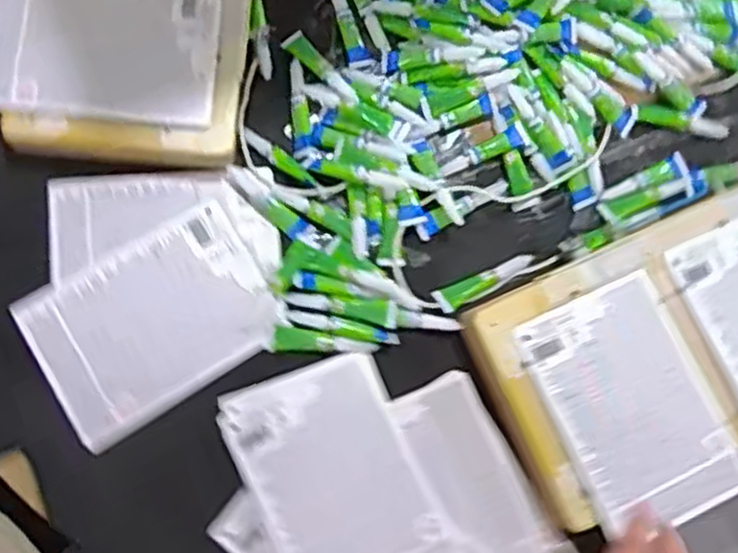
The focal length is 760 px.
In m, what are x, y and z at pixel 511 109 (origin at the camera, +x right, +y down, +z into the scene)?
(0.115, -0.135, 0.615)

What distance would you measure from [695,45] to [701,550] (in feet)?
1.324

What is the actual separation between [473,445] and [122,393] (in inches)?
10.19

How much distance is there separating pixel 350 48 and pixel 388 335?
0.777 feet

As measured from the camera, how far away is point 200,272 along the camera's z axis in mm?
560

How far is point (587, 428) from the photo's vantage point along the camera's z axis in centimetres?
56.5

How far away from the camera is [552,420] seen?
22.22 inches

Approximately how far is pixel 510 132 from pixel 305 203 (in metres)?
0.173

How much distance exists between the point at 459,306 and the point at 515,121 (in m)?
0.157

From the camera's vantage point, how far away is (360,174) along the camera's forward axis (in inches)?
22.56

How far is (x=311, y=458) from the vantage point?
559mm

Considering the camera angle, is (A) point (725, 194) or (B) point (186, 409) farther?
(A) point (725, 194)

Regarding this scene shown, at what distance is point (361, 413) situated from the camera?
567mm

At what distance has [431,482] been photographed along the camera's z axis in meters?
0.563

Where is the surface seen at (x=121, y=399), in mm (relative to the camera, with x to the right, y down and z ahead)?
(-178, 88, 537)

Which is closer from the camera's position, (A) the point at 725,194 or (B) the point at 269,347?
(B) the point at 269,347

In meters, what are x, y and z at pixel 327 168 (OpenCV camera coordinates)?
(-0.032, -0.084, 0.580)

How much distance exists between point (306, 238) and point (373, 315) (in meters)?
0.078

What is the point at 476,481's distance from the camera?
57.1 cm

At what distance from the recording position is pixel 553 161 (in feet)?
2.031

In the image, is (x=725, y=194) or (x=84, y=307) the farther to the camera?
(x=725, y=194)
